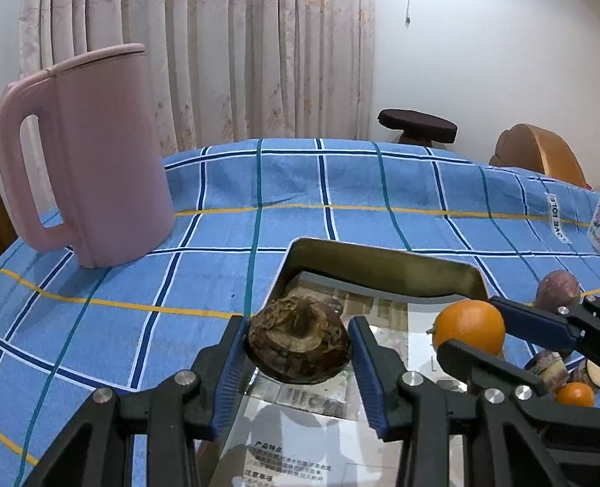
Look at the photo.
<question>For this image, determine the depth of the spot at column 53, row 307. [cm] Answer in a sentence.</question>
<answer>Relative to the camera, the spot at column 53, row 307 sits at a depth of 19.2 cm.</answer>
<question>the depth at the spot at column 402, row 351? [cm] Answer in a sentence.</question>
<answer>From the viewpoint of this photo, the spot at column 402, row 351 is 18.2 cm away.</answer>
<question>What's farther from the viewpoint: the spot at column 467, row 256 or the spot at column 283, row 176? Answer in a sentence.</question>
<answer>Of the spot at column 467, row 256 and the spot at column 283, row 176, the one sitting further away is the spot at column 283, row 176.</answer>
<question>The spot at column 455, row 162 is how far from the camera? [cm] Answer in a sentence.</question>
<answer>The camera depth at the spot at column 455, row 162 is 34.6 cm.</answer>
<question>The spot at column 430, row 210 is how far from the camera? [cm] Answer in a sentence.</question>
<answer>The estimated depth of the spot at column 430, row 210 from the camera is 33.5 cm.</answer>
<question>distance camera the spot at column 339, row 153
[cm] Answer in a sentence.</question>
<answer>The depth of the spot at column 339, row 153 is 35.2 cm.</answer>
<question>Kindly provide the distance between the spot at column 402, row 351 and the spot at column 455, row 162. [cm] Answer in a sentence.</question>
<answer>The Euclidean distance from the spot at column 402, row 351 to the spot at column 455, row 162 measures 29.0 cm.</answer>
